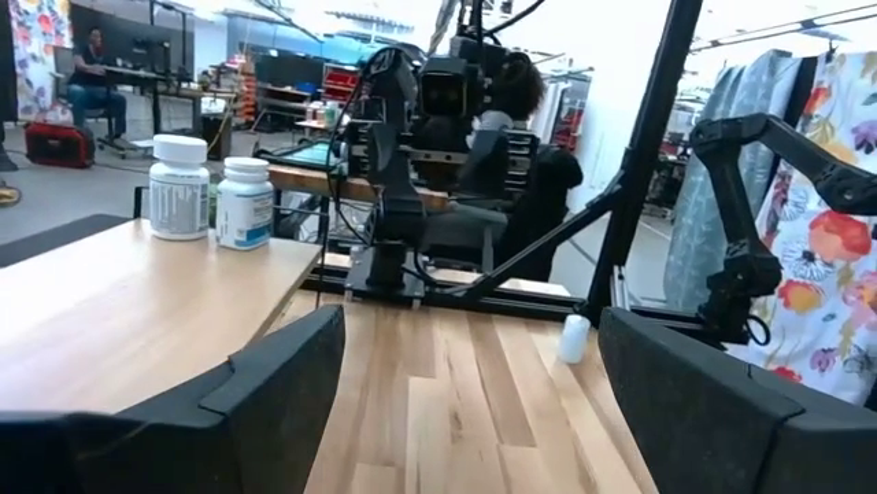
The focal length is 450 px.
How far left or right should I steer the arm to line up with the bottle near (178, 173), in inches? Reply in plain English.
With respect to the gripper tips, the lateral displacement of the bottle near (178, 173) is 9.2 inches left.
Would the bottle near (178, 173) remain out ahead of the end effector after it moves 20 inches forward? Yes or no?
no
